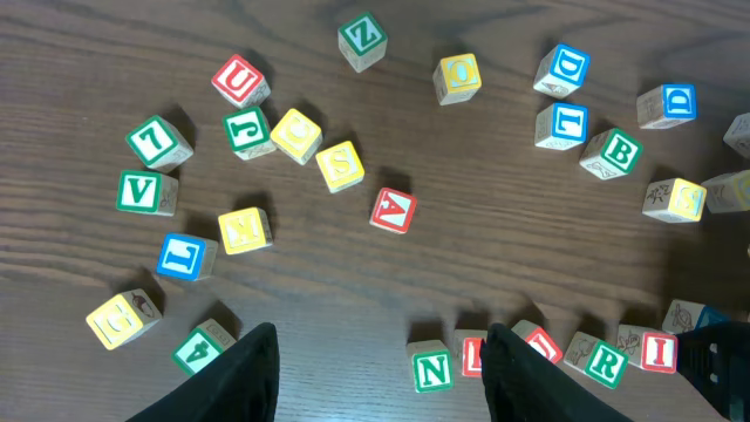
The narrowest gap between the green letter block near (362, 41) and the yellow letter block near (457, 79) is 2 in.
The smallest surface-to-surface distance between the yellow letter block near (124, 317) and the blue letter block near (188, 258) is 1 in.
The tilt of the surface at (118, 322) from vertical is 89 degrees.
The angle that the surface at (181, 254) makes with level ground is 0 degrees.
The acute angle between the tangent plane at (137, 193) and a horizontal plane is 0 degrees.
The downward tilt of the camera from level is 84 degrees.
